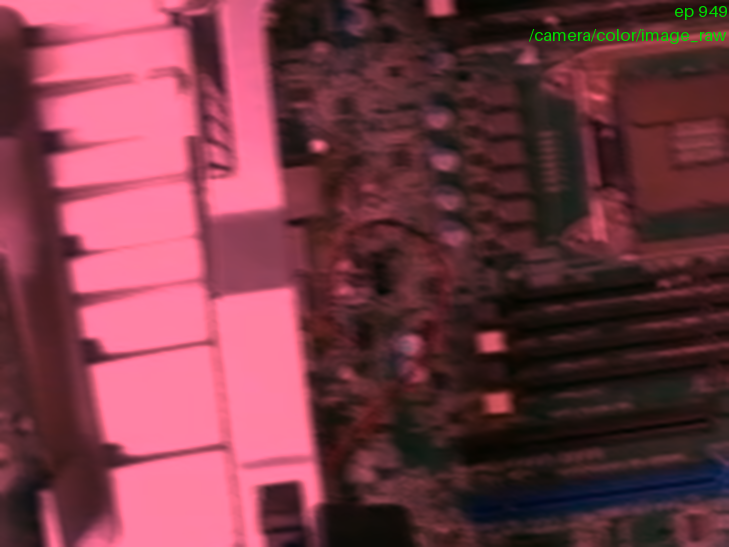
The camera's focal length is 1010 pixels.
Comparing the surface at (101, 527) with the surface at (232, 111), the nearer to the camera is the surface at (232, 111).
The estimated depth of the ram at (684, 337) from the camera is 37cm.
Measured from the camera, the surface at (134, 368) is 38cm away.
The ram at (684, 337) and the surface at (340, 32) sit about 16cm from each other.
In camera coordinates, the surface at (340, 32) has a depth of 35cm.
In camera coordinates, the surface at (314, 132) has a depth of 36cm.
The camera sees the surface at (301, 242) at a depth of 33cm.
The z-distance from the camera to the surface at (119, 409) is 38cm.
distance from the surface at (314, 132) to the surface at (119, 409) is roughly 13cm
